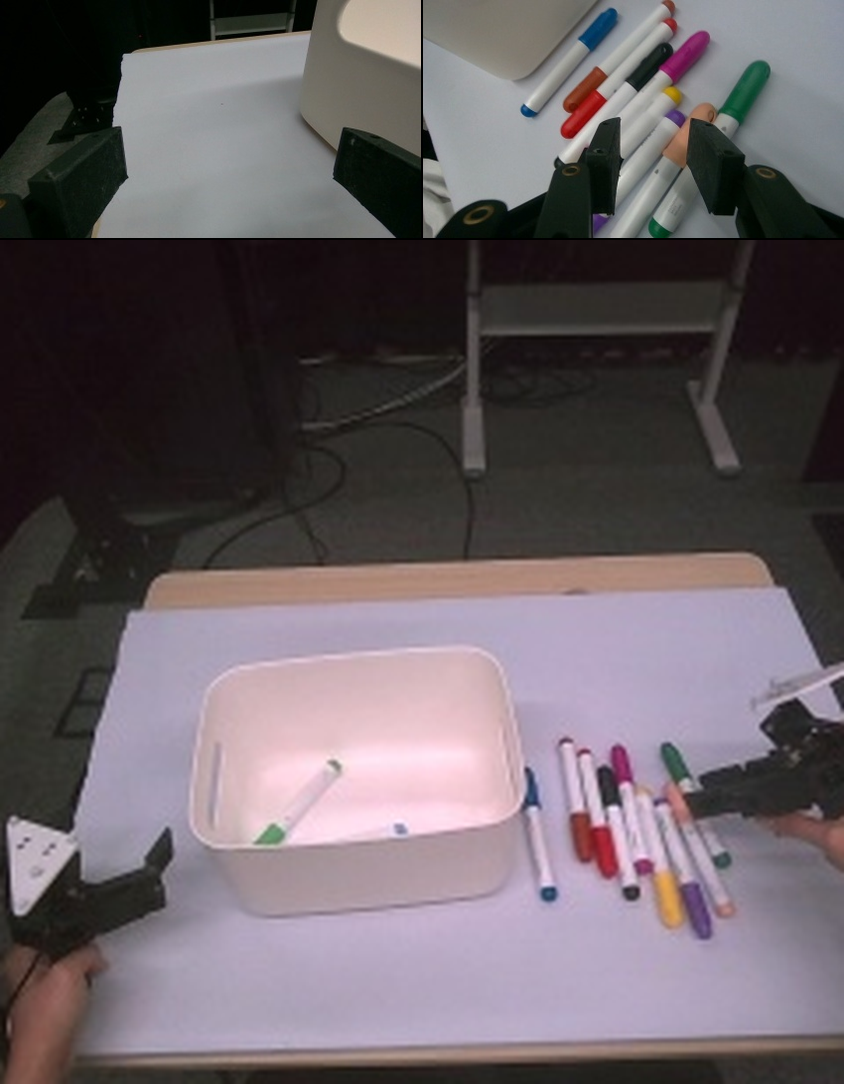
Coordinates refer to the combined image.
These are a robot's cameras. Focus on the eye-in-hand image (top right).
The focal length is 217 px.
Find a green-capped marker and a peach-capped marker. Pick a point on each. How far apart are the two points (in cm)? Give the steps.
Green-capped marker: pixel (743, 91), depth ≈ 14.3 cm
Peach-capped marker: pixel (677, 146), depth ≈ 14.6 cm
Gap across the image ≈ 5.7 cm
Depth gap = 14.6 - 14.3 = 0.3 cm
Distance = sqrt(gap across the image^2 + depth gap^2) = sqrt(5.7^2 + 0.3^2) = 5.7 cm
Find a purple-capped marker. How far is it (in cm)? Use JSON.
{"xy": [657, 136], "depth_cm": 15.4}
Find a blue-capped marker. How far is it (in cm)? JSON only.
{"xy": [572, 55], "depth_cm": 20.9}
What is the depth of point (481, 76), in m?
0.266
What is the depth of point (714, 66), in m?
0.171
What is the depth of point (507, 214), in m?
0.057
